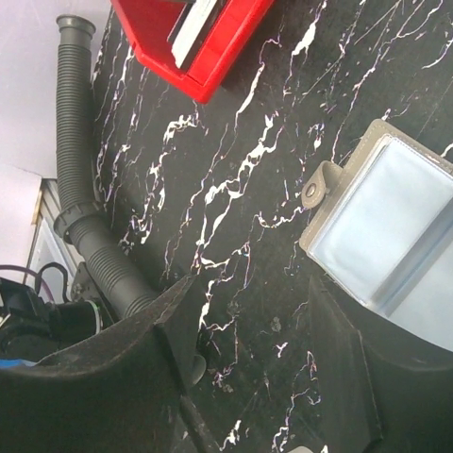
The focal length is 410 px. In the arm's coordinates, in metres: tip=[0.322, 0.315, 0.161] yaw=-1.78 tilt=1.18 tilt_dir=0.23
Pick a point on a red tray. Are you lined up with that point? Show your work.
Red tray: at (221, 49)
Going straight down, the gripper lands at: (409, 280)
Gap right in the picture ≈ -0.138 m
Gap up in the picture ≈ 0.191 m
Picture right, in the arm's axes = (cos(yaw), sin(yaw)) = (cos(-1.78), sin(-1.78)) = (-0.208, -0.978)
Picture up, in the arm's axes = (-sin(yaw), cos(yaw)) = (0.978, -0.208)
Move = gap right × picture right + gap up × picture up = -0.138 × (-0.208, -0.978) + 0.191 × (0.978, -0.208) = (0.216, 0.095) m
Goal = tip + move = (0.322, 0.315) + (0.216, 0.095) = (0.538, 0.410) m
Distance to move = √(0.216² + 0.095²) = 0.236 m
Lined up (within 0.02 m)? 0.236 ≥ 0.02, so no
